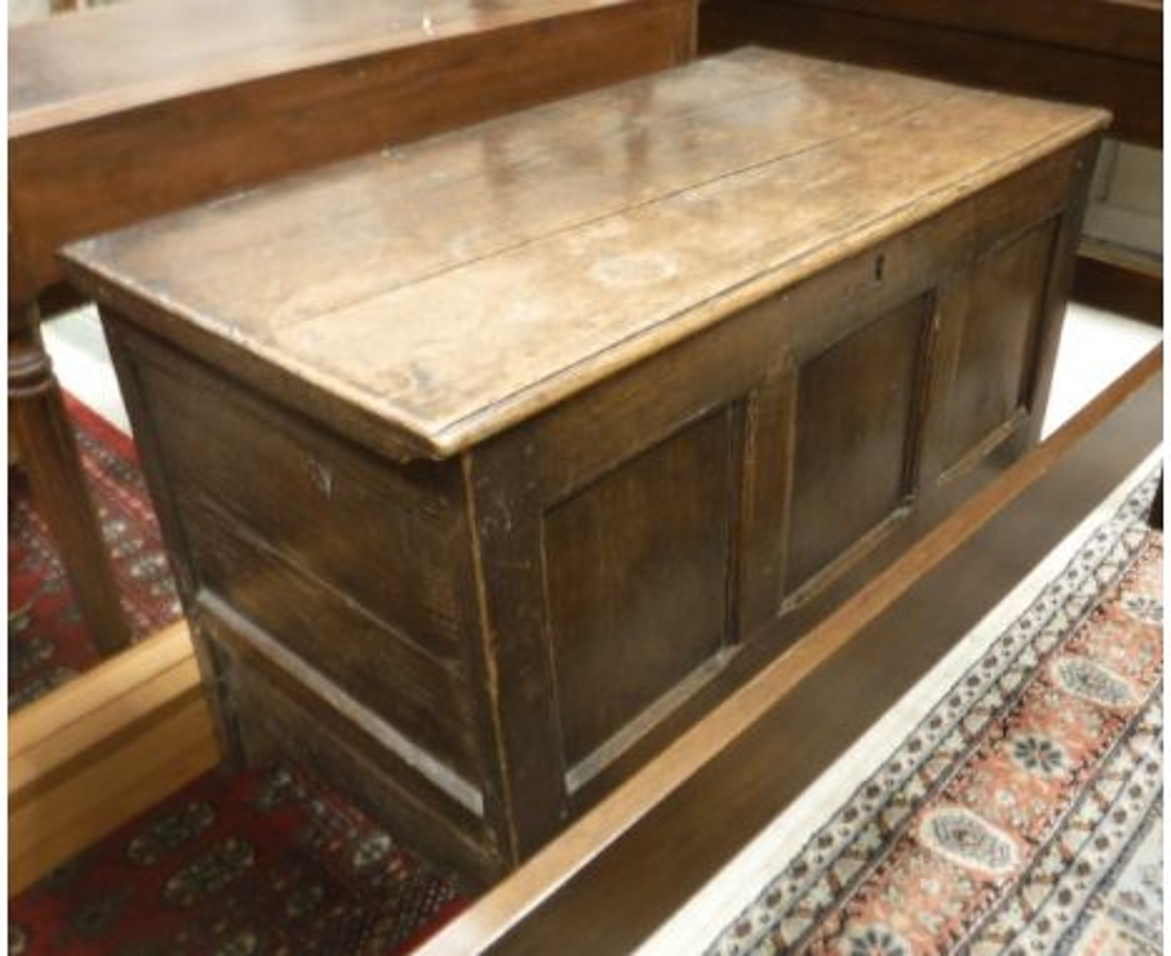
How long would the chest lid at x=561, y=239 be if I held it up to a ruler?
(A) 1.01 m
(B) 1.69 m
A
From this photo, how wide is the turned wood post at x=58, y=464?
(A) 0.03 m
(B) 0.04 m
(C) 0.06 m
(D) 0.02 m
C
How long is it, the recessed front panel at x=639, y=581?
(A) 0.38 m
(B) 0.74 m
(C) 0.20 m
A
